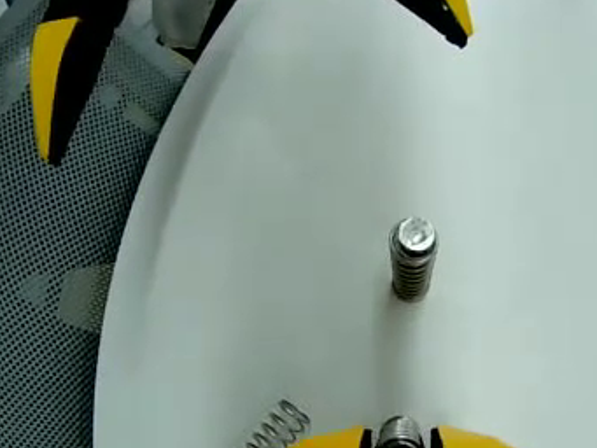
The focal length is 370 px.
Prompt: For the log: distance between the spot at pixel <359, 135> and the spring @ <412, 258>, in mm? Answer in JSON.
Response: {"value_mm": 109}

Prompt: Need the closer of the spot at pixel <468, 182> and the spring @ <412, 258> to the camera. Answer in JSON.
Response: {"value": "spring @ <412, 258>"}

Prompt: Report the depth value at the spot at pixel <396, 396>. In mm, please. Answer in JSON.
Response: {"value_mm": 142}

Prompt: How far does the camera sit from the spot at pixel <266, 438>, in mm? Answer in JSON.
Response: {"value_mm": 145}

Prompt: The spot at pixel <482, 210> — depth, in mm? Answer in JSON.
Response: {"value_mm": 167}

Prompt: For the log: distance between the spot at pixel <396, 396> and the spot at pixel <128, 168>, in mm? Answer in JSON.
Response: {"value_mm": 230}

